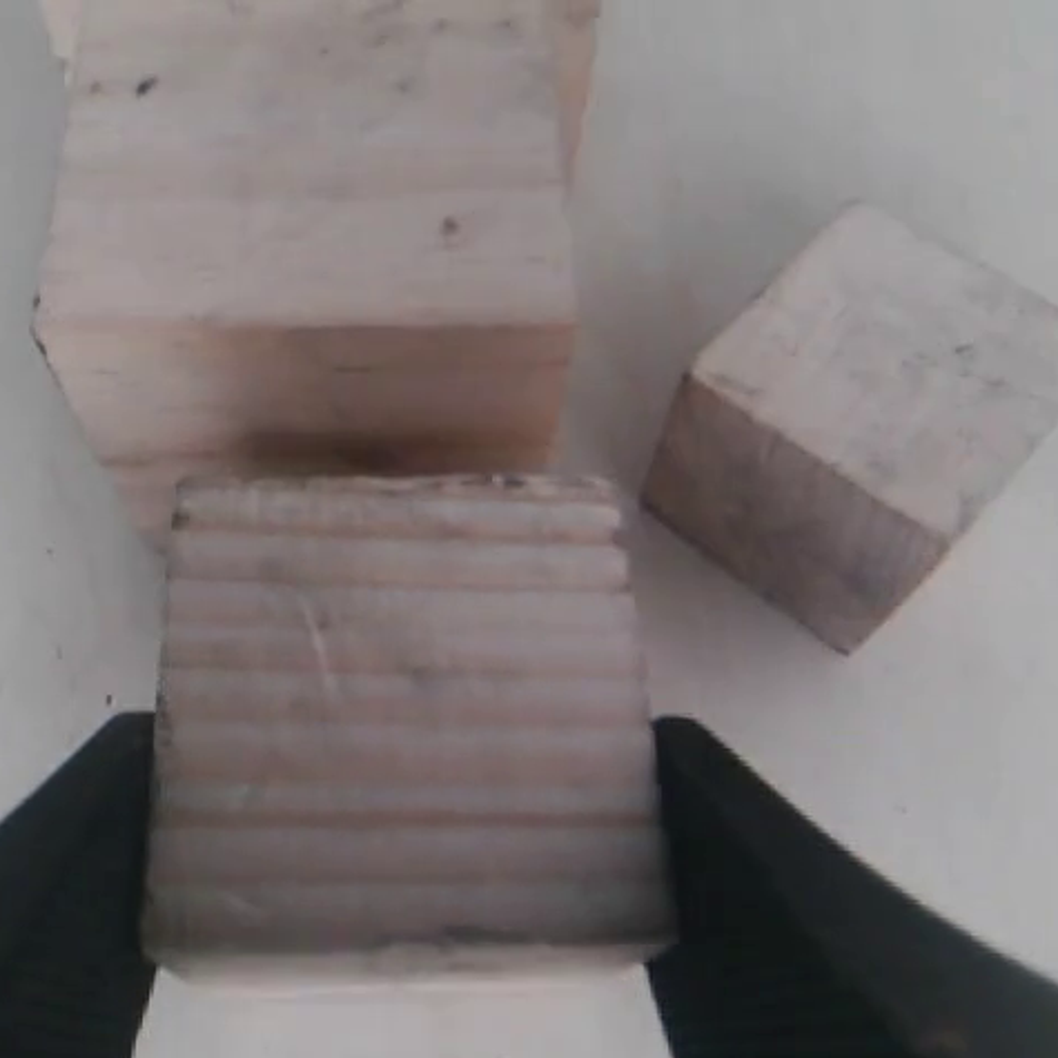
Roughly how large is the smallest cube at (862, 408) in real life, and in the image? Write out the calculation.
Physical span ~ 5.3 cm
Edge pixels: (738, 578), (972, 261)
Apparent span = sqrt((972 - 738)**2 + (578 - 261)**2) = 394 px
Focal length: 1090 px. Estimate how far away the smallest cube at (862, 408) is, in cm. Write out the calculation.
Distance from the camera = focal length * physical span / apparent span = 1090 * 5.3 / 394 = 14.7 cm
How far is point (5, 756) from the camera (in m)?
0.159
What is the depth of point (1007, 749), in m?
0.153
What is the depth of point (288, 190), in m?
0.127
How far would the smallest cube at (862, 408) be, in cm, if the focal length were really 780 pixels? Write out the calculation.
Distance from the camera = focal length * physical span / apparent span = 780 * 5.3 / 394 = 10.5 cm
